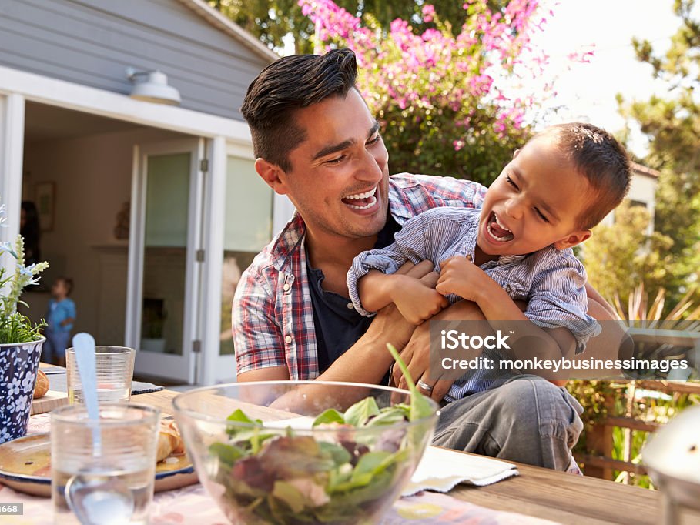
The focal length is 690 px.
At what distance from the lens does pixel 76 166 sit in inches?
320

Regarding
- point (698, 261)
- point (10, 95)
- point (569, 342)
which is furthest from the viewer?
point (698, 261)

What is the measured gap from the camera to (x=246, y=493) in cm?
59

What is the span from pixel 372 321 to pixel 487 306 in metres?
0.43

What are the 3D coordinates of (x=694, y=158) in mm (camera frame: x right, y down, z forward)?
(5877, -1765, 11797)

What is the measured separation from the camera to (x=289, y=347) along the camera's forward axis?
189cm

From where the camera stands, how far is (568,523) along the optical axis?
72cm

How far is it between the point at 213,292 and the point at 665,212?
13057mm

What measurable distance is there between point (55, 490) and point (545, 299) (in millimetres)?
1143

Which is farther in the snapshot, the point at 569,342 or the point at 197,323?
the point at 197,323

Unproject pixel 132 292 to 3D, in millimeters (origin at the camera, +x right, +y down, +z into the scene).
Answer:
(-2081, 291, 6657)

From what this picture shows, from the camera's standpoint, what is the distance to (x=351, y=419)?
0.76 m

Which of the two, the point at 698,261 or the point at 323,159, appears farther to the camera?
the point at 698,261

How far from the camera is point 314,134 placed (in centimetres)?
194

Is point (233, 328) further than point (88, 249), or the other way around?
point (88, 249)

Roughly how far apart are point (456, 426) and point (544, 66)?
4.66 meters

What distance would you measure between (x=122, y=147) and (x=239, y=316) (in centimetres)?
599

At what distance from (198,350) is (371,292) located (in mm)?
4825

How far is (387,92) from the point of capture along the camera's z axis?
18.0 ft

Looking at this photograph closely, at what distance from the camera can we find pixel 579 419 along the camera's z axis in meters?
1.18

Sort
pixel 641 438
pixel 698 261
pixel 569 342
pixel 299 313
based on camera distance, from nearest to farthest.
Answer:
pixel 569 342 → pixel 299 313 → pixel 641 438 → pixel 698 261

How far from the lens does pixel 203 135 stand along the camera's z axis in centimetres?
597

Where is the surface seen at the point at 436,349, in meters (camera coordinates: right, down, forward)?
(0.18, 0.18, 1.46)
